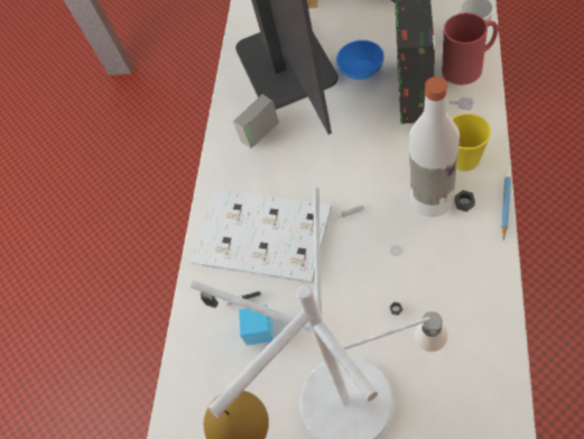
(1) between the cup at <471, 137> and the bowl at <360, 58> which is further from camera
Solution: bowl
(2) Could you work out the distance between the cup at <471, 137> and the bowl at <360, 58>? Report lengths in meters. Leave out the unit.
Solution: 0.314
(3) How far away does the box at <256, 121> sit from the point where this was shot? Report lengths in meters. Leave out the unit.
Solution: 1.226
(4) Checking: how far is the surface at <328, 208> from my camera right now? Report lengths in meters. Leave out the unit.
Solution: 1.152
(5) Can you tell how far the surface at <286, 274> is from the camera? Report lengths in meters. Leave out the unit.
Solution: 1.100
